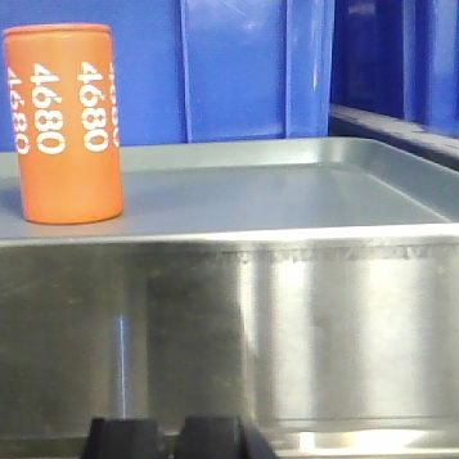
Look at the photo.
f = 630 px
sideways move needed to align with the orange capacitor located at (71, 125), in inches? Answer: Something like 1.5 in left.
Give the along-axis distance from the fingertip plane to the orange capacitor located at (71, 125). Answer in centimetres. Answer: About 18.5 cm along the axis.
